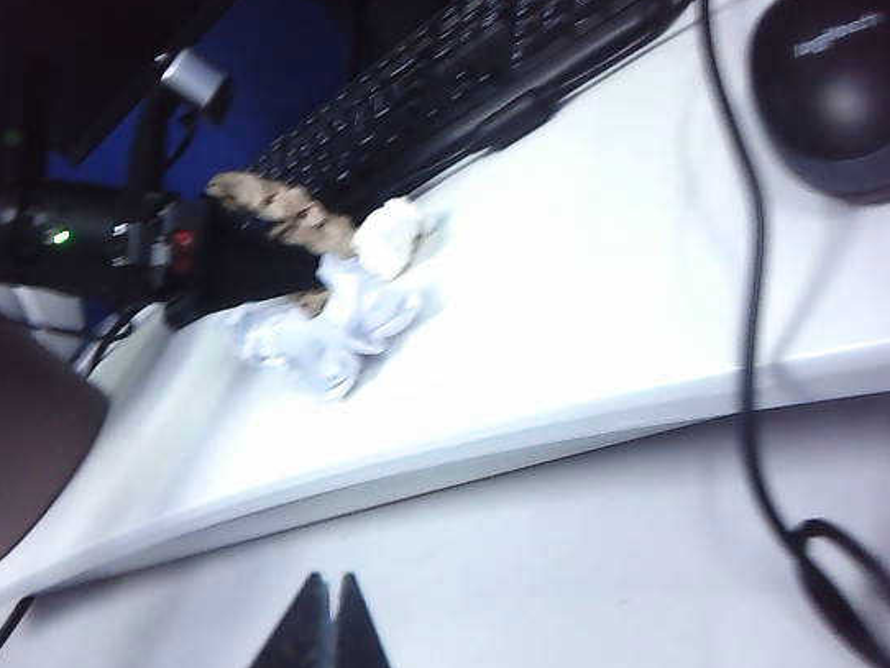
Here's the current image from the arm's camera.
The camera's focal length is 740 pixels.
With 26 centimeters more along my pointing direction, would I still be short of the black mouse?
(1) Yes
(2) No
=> 2
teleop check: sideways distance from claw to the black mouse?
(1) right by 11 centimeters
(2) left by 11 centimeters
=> 1
